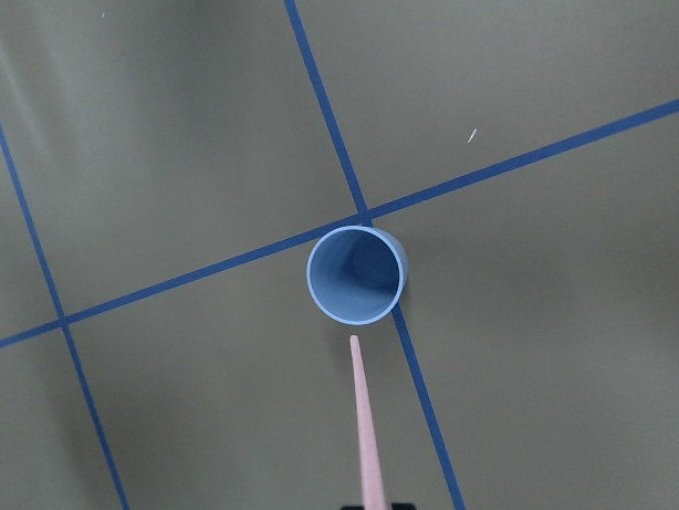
[request] Check whether the distance from the camera to the spot at pixel x=603, y=144 exceeds 590 mm. Answer in JSON.
[reply] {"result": false}
[request] Where along the depth axis is the spot at pixel x=478, y=382, counting from the camera? I need it in mm. Answer in JSON.
[reply] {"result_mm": 490}
[request] From the camera's point of view, which is nearer: the spot at pixel x=513, y=238 or the spot at pixel x=239, y=480? Answer in JSON.
[reply] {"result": "spot at pixel x=513, y=238"}
[request] From this vantage point, how far off is the spot at pixel x=582, y=75? I need it in mm. Answer in JSON.
[reply] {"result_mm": 438}
[request] Say the depth of the spot at pixel x=482, y=55. I need it in mm. Answer in JSON.
[reply] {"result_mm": 460}
